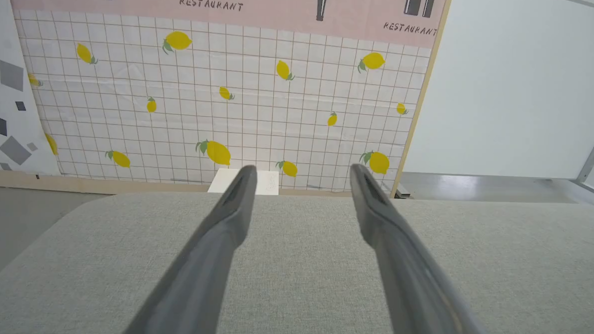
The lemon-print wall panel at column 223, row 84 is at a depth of 76.2 centimetres.
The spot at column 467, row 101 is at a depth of 102.6 centimetres.
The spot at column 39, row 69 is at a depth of 69.0 centimetres.
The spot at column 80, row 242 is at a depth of 28.1 centimetres.
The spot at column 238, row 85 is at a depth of 76.8 centimetres.
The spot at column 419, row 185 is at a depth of 121.1 centimetres.
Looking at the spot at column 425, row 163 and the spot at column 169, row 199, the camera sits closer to the spot at column 169, row 199.
